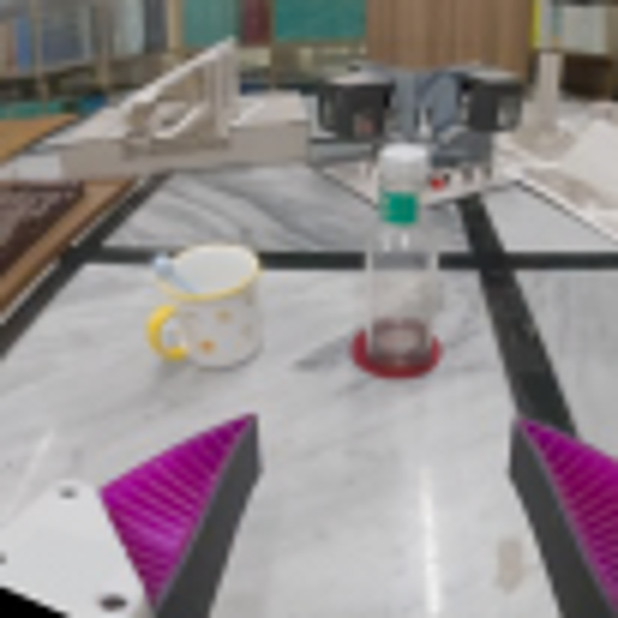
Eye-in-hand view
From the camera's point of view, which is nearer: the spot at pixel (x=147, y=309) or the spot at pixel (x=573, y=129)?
The spot at pixel (x=147, y=309)

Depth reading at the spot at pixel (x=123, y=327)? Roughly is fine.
58 centimetres

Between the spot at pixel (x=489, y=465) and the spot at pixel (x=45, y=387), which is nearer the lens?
The spot at pixel (x=489, y=465)

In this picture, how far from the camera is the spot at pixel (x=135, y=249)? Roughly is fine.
75 centimetres

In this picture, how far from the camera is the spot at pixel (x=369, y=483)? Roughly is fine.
39 centimetres

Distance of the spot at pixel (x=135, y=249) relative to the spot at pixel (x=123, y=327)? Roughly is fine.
20 centimetres

